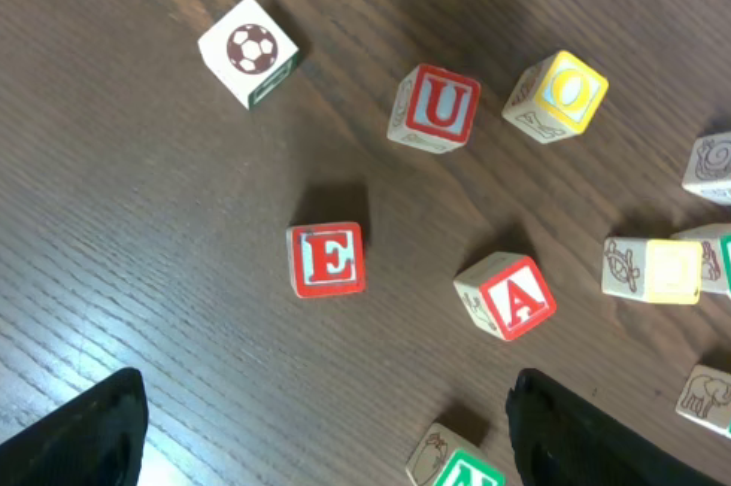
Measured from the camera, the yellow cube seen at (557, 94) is twenty-two centimetres away.
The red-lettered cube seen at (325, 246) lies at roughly twenty-one centimetres from the camera.
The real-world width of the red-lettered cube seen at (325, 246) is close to three centimetres.
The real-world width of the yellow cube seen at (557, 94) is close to four centimetres.
